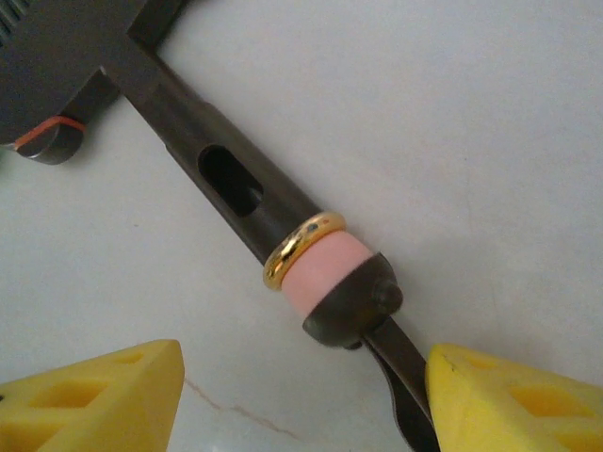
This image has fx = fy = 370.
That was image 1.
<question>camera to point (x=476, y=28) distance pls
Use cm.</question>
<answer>11.3</answer>
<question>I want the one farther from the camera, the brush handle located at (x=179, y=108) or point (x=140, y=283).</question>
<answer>point (x=140, y=283)</answer>
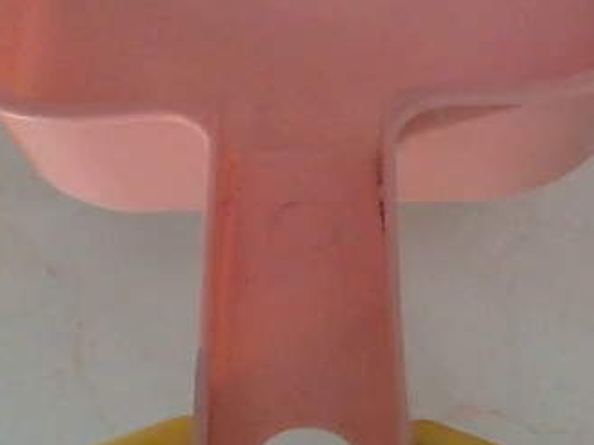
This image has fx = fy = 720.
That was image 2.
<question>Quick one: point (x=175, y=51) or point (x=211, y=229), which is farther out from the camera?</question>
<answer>point (x=175, y=51)</answer>
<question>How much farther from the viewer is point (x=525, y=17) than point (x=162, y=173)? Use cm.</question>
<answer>3.4</answer>
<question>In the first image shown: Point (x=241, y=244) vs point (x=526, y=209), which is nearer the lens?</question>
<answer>point (x=526, y=209)</answer>
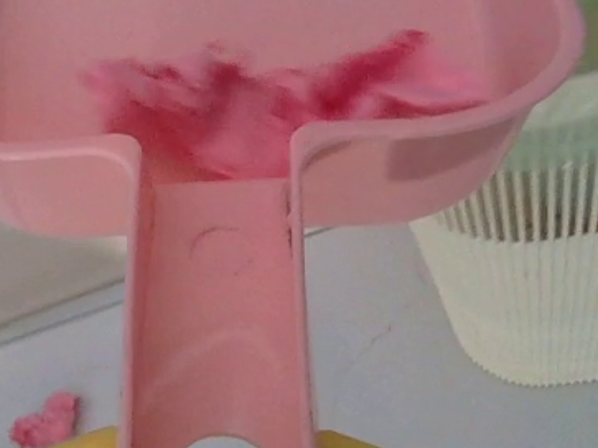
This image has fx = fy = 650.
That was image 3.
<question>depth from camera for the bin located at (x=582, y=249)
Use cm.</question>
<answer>29.1</answer>
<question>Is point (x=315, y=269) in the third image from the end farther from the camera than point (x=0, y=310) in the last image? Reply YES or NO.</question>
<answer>NO.</answer>
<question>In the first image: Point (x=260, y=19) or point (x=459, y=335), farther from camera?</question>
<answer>point (x=260, y=19)</answer>
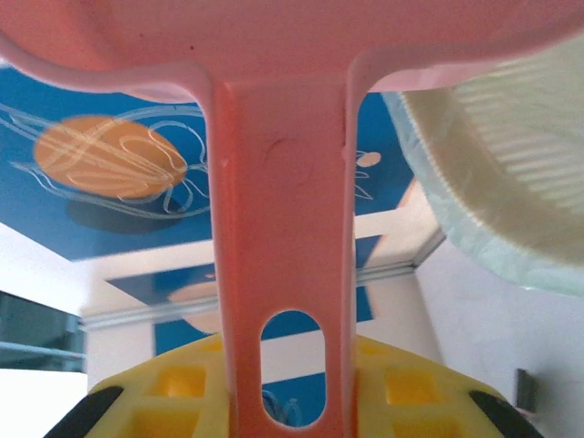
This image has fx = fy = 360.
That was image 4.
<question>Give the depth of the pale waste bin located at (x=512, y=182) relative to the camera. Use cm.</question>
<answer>12.0</answer>
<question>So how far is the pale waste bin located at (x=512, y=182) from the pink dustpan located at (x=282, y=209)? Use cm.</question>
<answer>9.2</answer>
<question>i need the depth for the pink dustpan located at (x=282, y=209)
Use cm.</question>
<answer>7.1</answer>
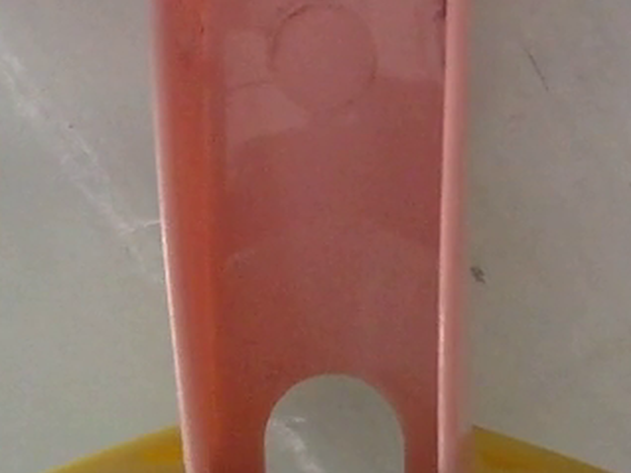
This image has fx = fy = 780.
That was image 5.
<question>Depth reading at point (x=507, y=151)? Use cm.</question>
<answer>10.2</answer>
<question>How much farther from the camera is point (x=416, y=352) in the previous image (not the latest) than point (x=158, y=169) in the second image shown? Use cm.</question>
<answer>82.7</answer>
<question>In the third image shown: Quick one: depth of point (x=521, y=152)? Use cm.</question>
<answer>23.7</answer>
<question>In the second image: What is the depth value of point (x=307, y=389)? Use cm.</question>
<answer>8.7</answer>
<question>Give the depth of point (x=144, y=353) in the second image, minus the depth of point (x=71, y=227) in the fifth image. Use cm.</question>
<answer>8.9</answer>
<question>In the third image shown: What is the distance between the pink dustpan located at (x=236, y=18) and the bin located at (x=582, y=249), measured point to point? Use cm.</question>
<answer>19.4</answer>
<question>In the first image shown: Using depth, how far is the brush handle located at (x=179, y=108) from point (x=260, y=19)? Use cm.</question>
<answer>5.2</answer>
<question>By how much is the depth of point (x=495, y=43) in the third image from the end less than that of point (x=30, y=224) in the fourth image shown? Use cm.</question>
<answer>35.6</answer>
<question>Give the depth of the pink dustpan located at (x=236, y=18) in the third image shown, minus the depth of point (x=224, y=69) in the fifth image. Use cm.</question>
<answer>9.8</answer>
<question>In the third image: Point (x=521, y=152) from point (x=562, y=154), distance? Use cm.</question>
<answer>1.3</answer>
